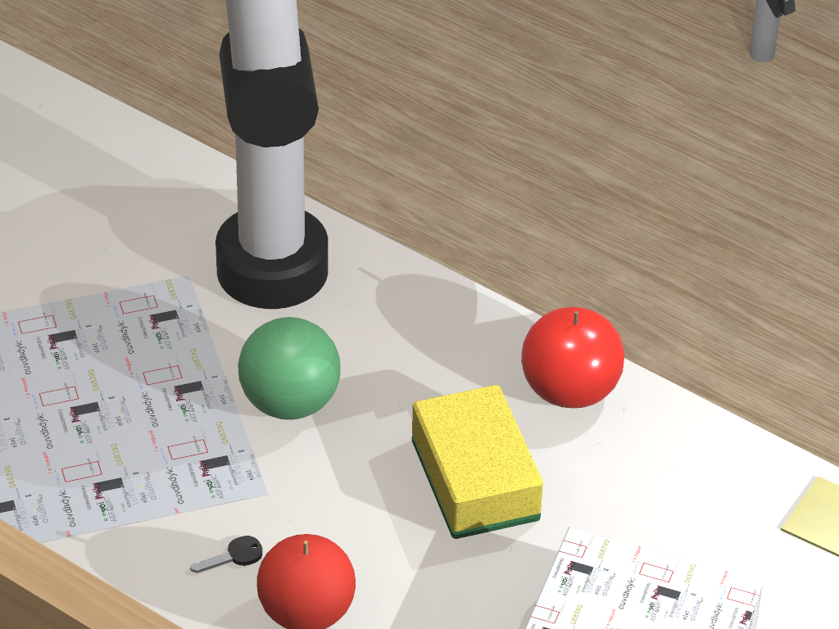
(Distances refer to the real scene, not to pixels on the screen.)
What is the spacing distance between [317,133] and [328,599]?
1.410 m

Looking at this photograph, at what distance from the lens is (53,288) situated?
1.968 meters

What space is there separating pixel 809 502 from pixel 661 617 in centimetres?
17.2

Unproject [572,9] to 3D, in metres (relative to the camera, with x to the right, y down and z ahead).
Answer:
(0.172, -0.344, 3.245)

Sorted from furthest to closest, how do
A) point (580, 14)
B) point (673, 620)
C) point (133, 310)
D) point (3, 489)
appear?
point (580, 14) → point (133, 310) → point (3, 489) → point (673, 620)

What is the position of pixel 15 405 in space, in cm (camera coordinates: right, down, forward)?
(-26.5, 5.9, 188.9)

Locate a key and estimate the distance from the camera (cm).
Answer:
(234, 554), 179.6 cm

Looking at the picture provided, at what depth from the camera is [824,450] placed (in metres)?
2.767

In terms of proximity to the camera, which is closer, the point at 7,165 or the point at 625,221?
the point at 7,165

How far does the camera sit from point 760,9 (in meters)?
3.138

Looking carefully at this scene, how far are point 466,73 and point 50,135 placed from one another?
1.134m

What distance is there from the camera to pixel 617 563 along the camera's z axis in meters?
1.746

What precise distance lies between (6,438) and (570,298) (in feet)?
3.704

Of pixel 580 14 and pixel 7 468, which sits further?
pixel 580 14

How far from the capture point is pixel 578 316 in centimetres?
187.1

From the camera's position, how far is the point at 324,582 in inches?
67.81

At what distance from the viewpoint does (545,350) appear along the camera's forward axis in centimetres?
186.0

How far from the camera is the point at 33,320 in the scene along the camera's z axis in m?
1.945

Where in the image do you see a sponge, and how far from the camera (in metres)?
[476,461], 1.811 metres
